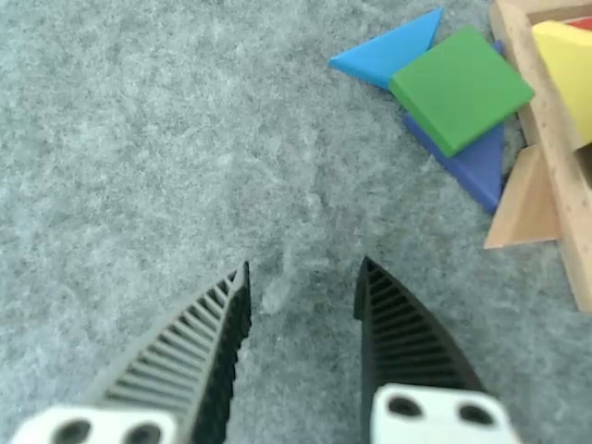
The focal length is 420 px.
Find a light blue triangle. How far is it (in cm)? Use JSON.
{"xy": [373, 62], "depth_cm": 15.4}
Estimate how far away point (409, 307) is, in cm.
10.7
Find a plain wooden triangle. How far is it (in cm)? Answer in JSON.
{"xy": [524, 219], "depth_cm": 13.7}
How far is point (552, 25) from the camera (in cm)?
15.5
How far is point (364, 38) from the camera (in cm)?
16.7
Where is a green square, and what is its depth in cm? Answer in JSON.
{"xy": [459, 90], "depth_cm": 14.4}
